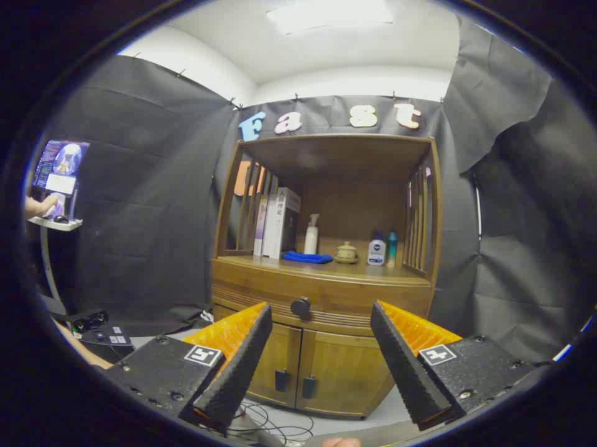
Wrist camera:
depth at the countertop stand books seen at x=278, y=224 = 652 millimetres
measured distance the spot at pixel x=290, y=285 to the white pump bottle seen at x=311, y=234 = 338 millimetres
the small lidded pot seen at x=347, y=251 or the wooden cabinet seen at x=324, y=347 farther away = The small lidded pot
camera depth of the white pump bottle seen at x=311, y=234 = 727 millimetres
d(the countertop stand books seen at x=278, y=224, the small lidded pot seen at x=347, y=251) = 251 millimetres
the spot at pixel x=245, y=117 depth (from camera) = 1473 millimetres
